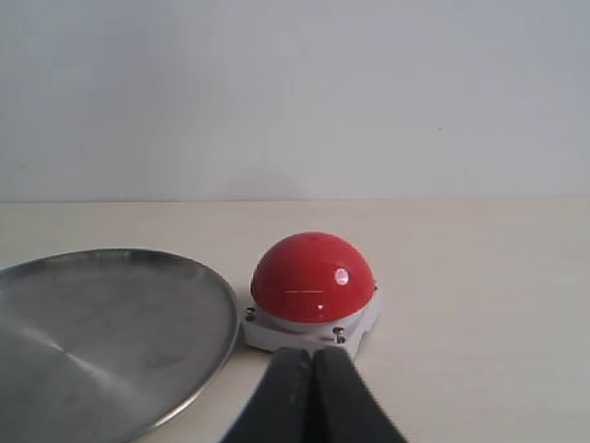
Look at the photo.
**Question:** Checking: how far is pixel (45, 52) from my camera right now in centimetres?
**Answer:** About 67.3cm

**Question:** Checking: how far is pixel (103, 223) from my camera right now in centimetres?
**Answer:** About 70.5cm

**Question:** Checking: how far is pixel (456, 204) from my camera right now in centimetres?
**Answer:** About 70.3cm

**Question:** Checking: how far is pixel (467, 183) from my camera right now in centimetres?
**Answer:** About 70.4cm

